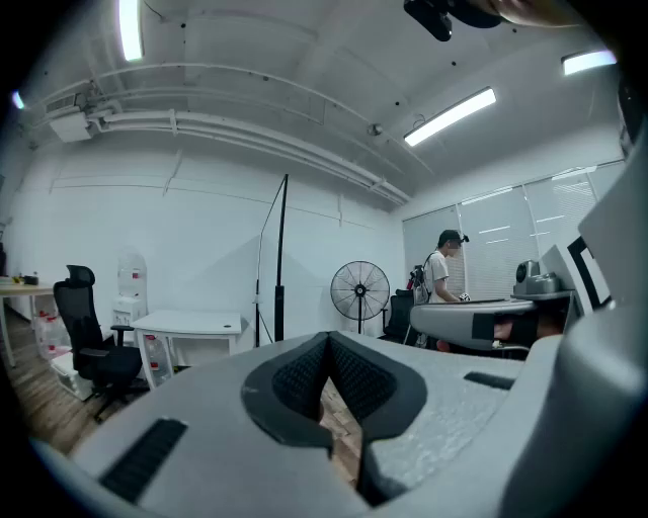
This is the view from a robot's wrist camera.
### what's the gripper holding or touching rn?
Nothing that I can see, there's no object between the jaws.

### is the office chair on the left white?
No, it's black.

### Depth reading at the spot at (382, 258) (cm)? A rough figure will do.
299 cm

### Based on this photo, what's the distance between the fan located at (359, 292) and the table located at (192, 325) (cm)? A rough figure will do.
196 cm

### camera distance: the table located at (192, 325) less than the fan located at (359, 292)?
Yes

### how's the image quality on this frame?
wide fisheye, dark corners, a bit soft

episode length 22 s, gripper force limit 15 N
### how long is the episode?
The episode is 22 s long.

